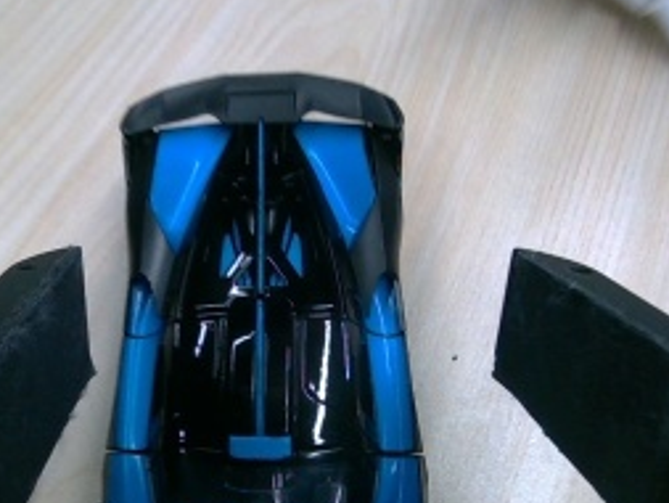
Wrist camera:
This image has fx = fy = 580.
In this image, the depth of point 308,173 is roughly 13.5 centimeters.
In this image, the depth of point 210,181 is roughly 13.2 centimeters.
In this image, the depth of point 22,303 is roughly 7.2 centimeters.
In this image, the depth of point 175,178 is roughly 13.1 centimeters.
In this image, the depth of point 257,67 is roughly 18.5 centimeters.
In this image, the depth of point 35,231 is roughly 15.5 centimeters.
